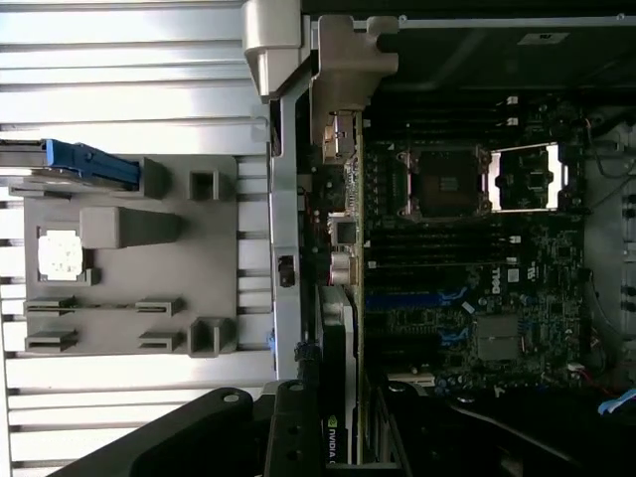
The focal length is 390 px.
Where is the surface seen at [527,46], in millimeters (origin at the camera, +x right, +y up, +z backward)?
(160, 150, -294)

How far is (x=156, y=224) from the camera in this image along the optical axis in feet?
1.132

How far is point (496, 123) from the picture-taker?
0.388 m

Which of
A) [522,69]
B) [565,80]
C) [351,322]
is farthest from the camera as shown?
[565,80]

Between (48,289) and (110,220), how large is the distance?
204 mm

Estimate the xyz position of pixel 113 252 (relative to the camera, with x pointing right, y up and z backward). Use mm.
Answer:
(-210, -10, -403)

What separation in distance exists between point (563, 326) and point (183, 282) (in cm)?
39.9

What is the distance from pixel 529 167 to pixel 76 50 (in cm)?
48.1

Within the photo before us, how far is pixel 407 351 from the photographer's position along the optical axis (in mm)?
400

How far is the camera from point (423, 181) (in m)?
0.391

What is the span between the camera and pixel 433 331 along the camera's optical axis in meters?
0.400

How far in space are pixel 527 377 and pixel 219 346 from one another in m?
0.318

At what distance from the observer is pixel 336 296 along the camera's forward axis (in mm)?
149

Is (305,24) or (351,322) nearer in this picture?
(351,322)

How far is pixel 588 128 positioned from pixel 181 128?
1.331ft

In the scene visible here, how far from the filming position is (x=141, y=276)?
405 mm

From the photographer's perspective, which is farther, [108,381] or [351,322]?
[108,381]

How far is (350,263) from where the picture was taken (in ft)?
0.495

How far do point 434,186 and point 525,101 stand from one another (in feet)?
0.393

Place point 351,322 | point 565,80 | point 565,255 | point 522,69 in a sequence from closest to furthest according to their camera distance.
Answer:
point 351,322, point 522,69, point 565,80, point 565,255

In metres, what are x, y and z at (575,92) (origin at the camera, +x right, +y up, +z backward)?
(0.263, 0.153, -0.392)

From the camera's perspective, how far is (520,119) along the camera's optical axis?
1.281ft

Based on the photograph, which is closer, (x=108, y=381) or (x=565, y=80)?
(x=565, y=80)
